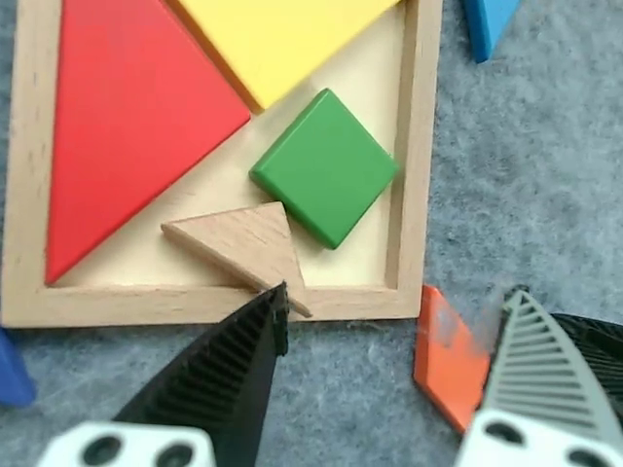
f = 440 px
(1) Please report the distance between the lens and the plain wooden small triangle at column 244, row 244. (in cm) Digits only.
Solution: 12.6
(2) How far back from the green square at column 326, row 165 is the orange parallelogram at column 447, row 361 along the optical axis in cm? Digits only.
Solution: 2.1
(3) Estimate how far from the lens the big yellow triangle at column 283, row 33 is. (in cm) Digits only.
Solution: 12.9
